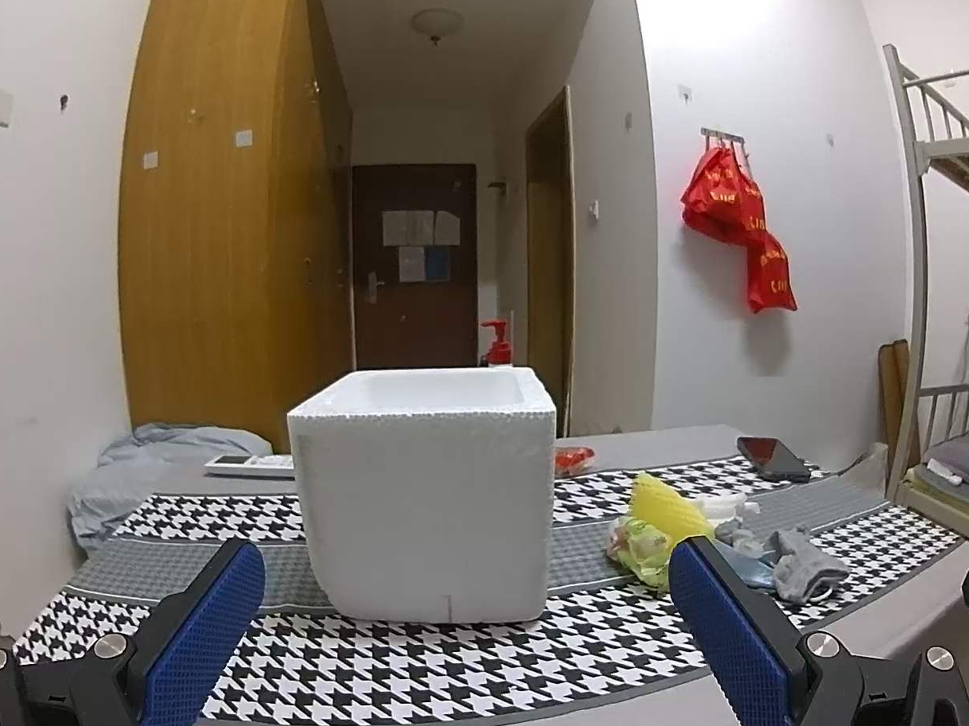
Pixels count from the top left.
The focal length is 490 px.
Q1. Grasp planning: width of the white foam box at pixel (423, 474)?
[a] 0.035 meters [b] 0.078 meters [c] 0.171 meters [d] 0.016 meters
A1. c

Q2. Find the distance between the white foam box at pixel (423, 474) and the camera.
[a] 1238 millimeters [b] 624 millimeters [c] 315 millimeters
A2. c

